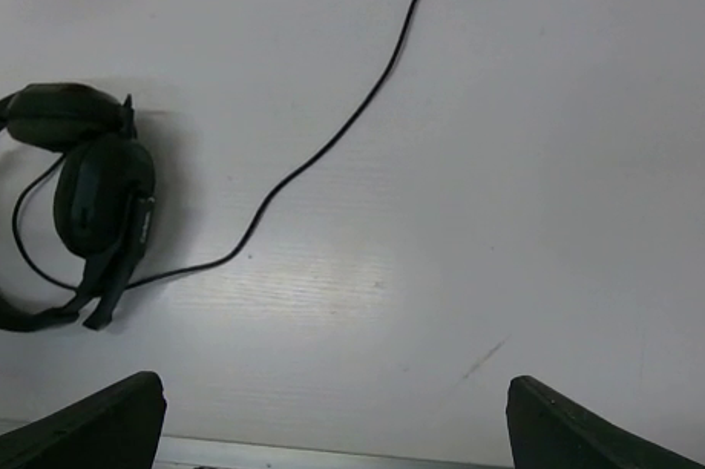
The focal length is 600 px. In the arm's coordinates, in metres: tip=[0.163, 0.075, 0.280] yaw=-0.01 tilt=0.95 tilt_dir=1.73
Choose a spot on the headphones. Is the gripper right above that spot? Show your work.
Headphones: at (104, 192)
Going straight down, the gripper lands at: (442, 362)
Error right in the image ≈ -0.218 m
Error up in the image ≈ 0.112 m
Image right, in the arm's axes = (cos(yaw), sin(yaw)) = (cos(-0.01), sin(-0.01)) = (1.000, -0.010)
Image up, in the arm's axes = (-sin(yaw), cos(yaw)) = (0.010, 1.000)
Move = error right × image right + error up × image up = -0.218 × (1.000, -0.010) + 0.112 × (0.010, 1.000) = (-0.217, 0.114) m
New position = tip + move = (0.163, 0.075) + (-0.217, 0.114) = (-0.054, 0.189) m
Length of the move = √((-0.217)² + 0.114²) = 0.245 m
Lined up (within 0.02 m)? 0.245 ≥ 0.02, so no
